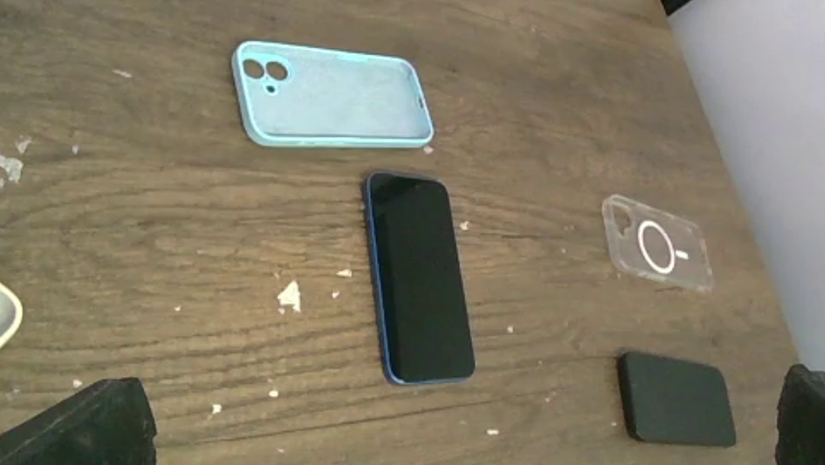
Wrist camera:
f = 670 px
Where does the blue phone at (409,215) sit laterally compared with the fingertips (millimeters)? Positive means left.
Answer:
37
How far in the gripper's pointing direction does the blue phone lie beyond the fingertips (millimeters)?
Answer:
352
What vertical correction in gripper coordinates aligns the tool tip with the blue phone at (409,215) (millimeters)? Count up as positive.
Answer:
-160
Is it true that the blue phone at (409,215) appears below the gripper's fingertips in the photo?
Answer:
no
